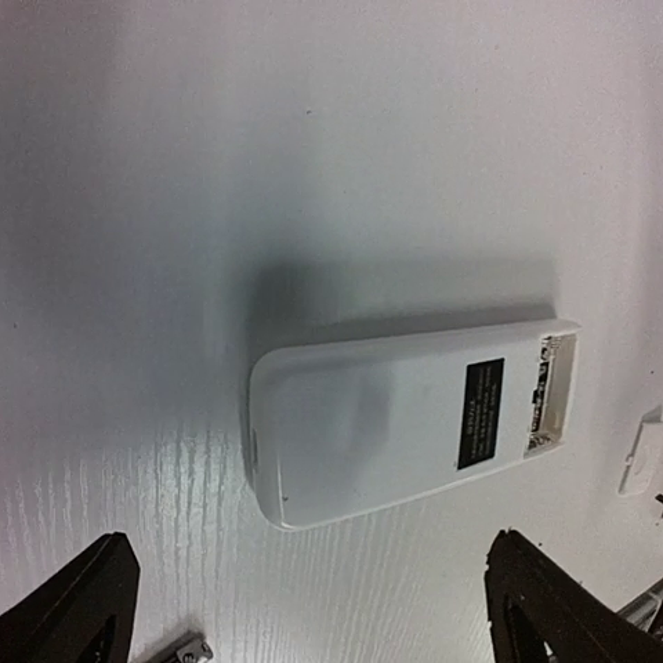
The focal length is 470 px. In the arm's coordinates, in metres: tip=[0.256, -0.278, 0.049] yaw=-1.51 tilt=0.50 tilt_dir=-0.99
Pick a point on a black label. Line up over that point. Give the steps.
Black label: at (484, 379)
Spot straight below the gripper: (251, 485)
Gap right in the picture ≈ 0.077 m
Gap up in the picture ≈ 0.023 m
Picture right, in the arm's axes = (cos(yaw), sin(yaw)) = (cos(-1.51), sin(-1.51)) = (0.061, -0.998)
Picture up, in the arm's axes = (-sin(yaw), cos(yaw)) = (0.998, 0.061)
Move = gap right × picture right + gap up × picture up = 0.077 × (0.061, -0.998) + 0.023 × (0.998, 0.061) = (0.028, -0.075) m
Target = tip + move = (0.256, -0.278) + (0.028, -0.075) = (0.284, -0.353) m
Length of the move = √(0.028² + (-0.075)²) = 0.080 m
Lined up already (within 0.02 m)? 0.080 ≥ 0.02, so no
